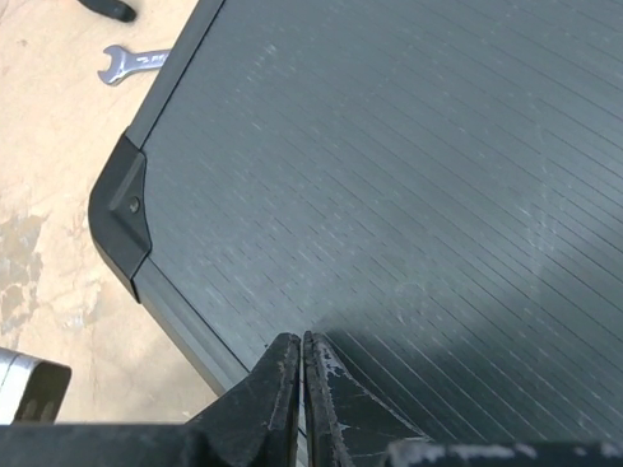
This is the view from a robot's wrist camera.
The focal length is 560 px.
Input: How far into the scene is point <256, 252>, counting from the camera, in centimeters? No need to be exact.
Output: 16 centimeters.
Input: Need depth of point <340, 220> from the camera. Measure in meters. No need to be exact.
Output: 0.15 meters.
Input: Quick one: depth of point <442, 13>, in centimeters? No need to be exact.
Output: 14 centimeters.
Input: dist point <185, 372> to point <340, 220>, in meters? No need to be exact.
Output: 0.19 meters.
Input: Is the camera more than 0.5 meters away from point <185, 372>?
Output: No.
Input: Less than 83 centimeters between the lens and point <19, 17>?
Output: Yes.
